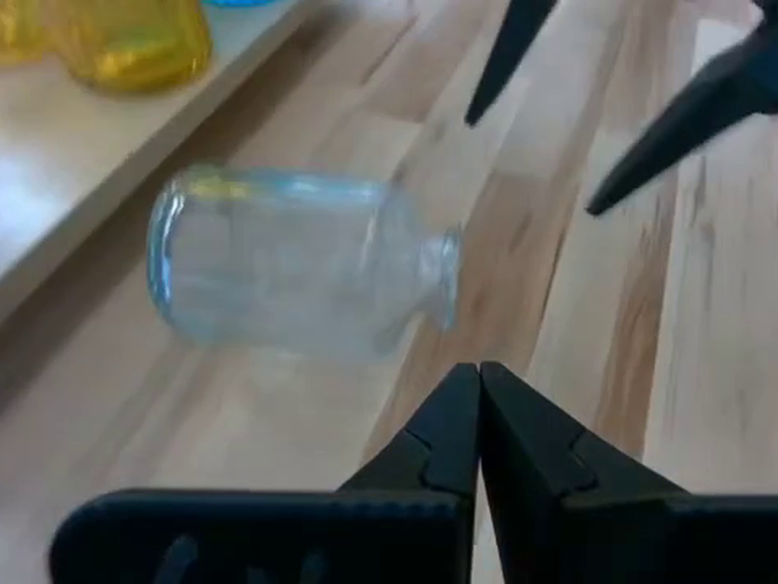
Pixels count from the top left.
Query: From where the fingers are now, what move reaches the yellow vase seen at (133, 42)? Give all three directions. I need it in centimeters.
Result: left by 13.2 cm, then up by 8.0 cm, then forward by 13.5 cm
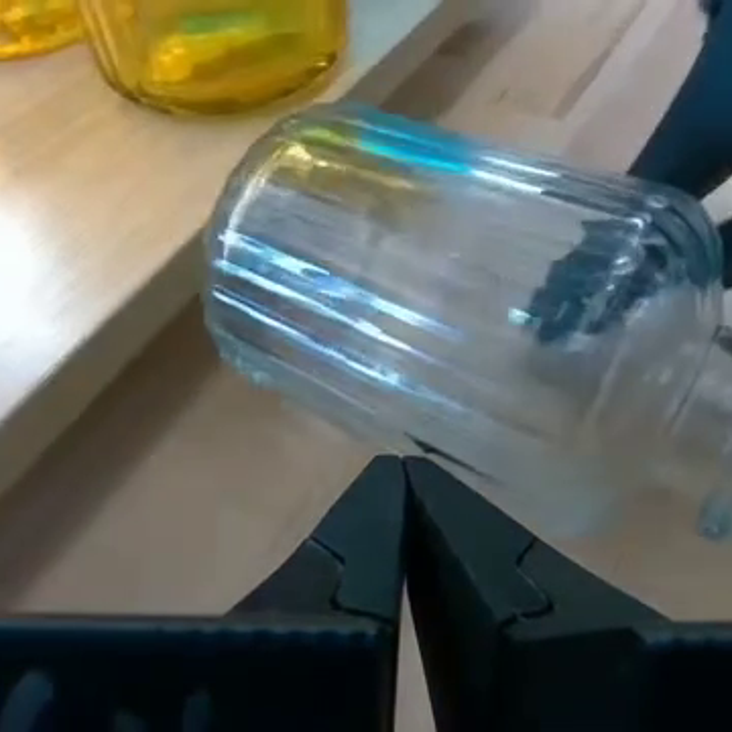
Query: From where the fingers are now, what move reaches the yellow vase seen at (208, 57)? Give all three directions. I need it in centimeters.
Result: left by 4.1 cm, then up by 7.1 cm, then forward by 6.1 cm
